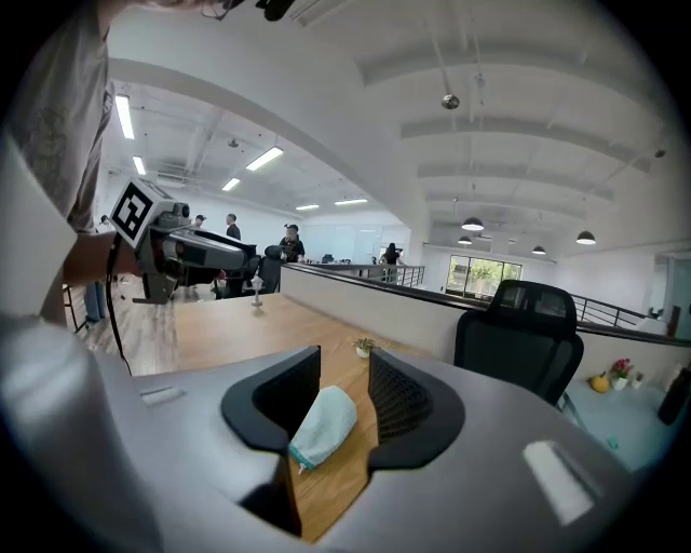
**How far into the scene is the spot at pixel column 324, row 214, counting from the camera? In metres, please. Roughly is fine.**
6.48

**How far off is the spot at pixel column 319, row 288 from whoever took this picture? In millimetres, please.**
1097

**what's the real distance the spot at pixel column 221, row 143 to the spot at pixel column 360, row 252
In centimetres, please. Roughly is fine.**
529

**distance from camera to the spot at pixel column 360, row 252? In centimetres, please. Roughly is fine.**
592

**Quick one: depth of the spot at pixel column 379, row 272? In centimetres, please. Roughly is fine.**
319

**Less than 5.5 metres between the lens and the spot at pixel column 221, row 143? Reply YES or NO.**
YES

